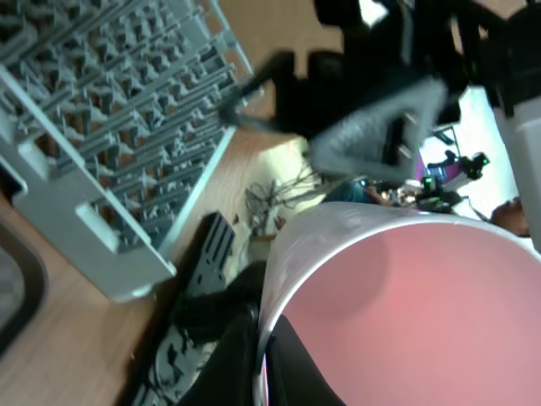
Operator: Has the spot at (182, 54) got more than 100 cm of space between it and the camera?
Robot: No
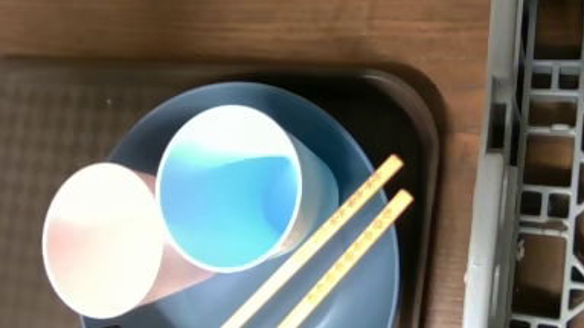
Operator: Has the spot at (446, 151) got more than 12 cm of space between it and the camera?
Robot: Yes
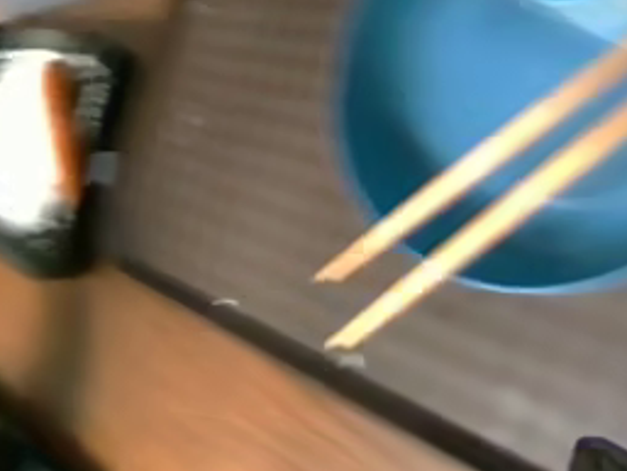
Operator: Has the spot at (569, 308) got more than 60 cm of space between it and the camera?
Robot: No
